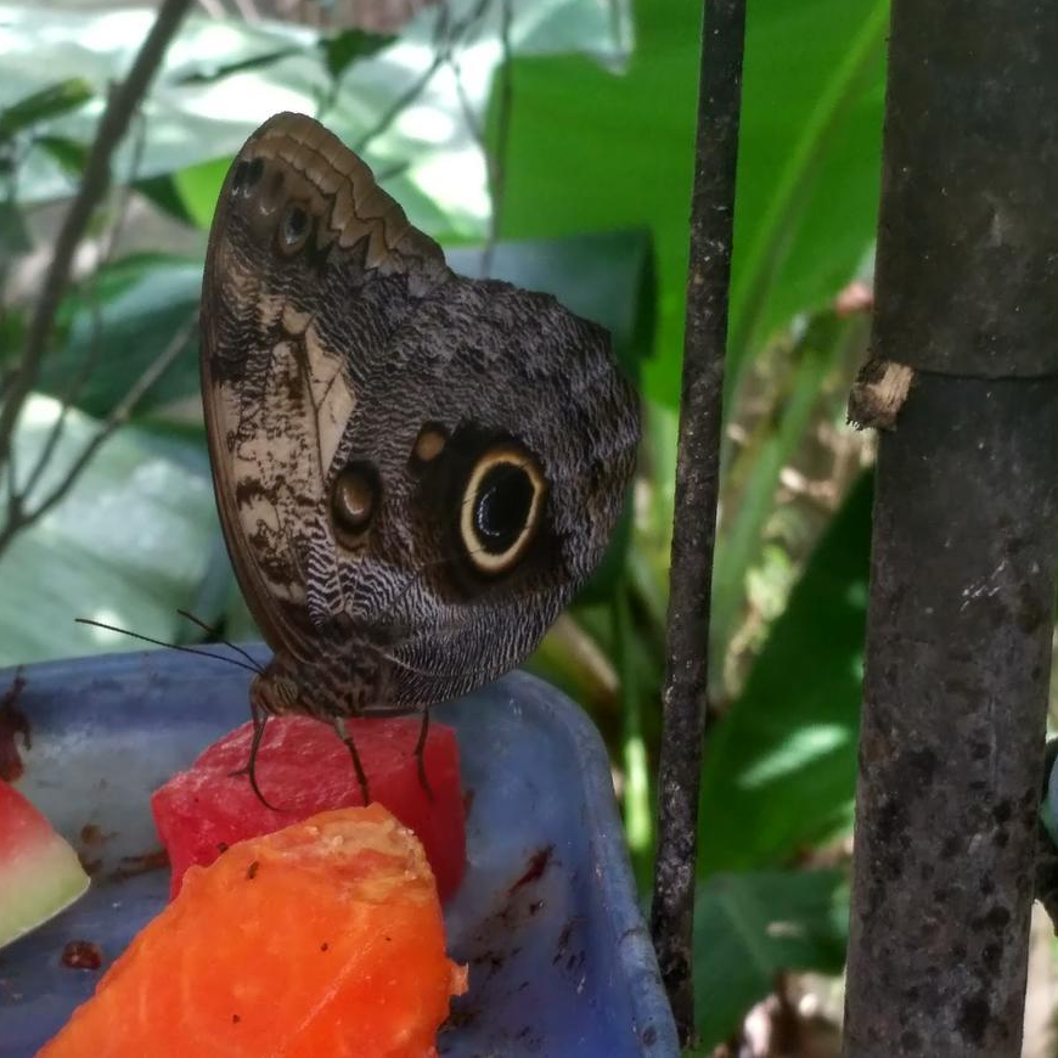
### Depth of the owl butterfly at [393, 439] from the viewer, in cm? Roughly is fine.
I'd say 30 cm.

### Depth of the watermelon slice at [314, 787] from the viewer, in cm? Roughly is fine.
I'd say 29 cm.

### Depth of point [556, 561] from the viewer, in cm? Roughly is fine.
I'd say 30 cm.

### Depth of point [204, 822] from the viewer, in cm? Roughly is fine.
I'd say 28 cm.

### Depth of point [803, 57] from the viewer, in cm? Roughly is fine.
I'd say 43 cm.

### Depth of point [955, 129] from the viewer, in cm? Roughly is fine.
I'd say 23 cm.

